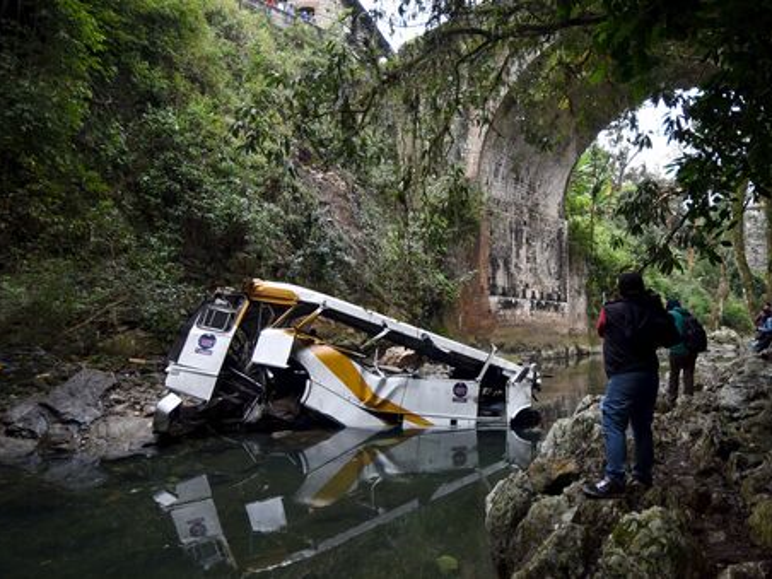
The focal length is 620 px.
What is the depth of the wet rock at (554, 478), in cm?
443.8
